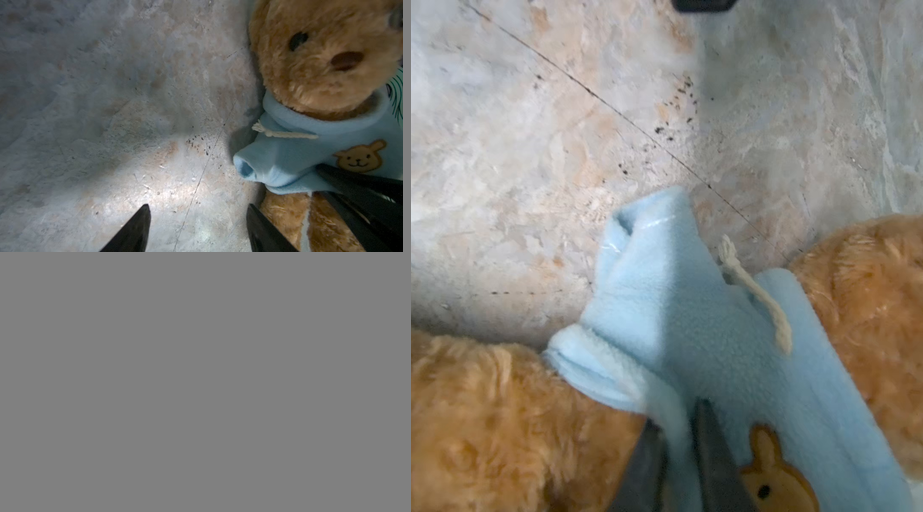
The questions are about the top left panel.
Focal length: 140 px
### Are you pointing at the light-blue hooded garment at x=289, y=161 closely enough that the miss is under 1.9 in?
No

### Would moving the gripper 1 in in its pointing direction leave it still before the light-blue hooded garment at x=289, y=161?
Yes

